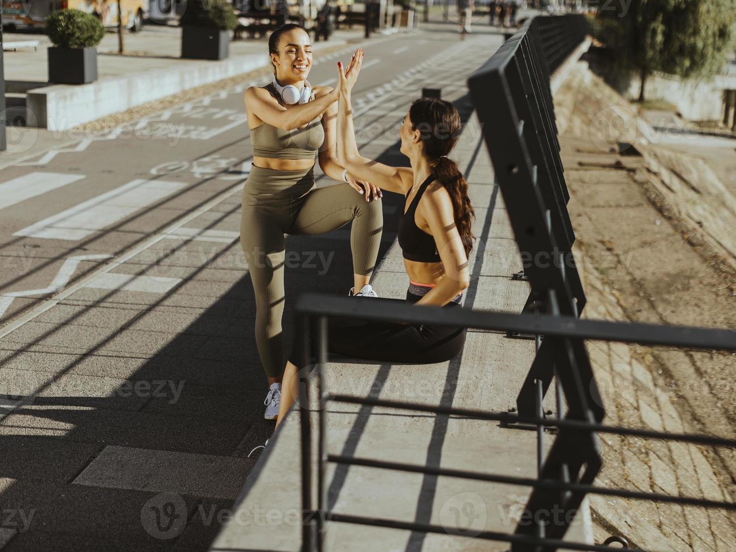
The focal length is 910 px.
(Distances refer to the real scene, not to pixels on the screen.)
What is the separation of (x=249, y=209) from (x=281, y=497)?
185 centimetres

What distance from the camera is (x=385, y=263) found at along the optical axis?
6437 mm

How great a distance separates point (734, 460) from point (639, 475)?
68.5 inches

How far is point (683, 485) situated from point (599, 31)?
32647 mm

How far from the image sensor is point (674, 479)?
6.77m

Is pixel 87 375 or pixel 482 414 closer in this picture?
pixel 482 414

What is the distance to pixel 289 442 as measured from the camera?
12.7 ft

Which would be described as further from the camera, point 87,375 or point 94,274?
point 94,274

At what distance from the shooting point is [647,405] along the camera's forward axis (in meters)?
8.25

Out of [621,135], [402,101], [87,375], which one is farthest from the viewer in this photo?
[621,135]

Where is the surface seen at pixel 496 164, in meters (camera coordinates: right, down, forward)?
(0.38, -0.33, 2.71)

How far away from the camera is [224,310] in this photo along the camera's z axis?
7477 mm

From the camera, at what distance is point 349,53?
32.6 metres

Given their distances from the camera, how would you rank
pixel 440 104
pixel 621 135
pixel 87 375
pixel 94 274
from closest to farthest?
pixel 440 104
pixel 87 375
pixel 94 274
pixel 621 135

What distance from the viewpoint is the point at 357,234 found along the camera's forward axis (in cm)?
495

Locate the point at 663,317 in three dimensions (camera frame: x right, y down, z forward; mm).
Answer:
(3684, 524, 11486)

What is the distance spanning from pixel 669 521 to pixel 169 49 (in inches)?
905

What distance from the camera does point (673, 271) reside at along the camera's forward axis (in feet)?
43.1

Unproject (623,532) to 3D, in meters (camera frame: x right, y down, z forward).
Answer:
(1.40, 1.40, 5.02)

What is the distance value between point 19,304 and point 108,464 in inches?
120

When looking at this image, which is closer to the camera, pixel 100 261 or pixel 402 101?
pixel 100 261

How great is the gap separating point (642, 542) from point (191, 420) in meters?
2.66

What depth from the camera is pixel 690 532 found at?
615 centimetres
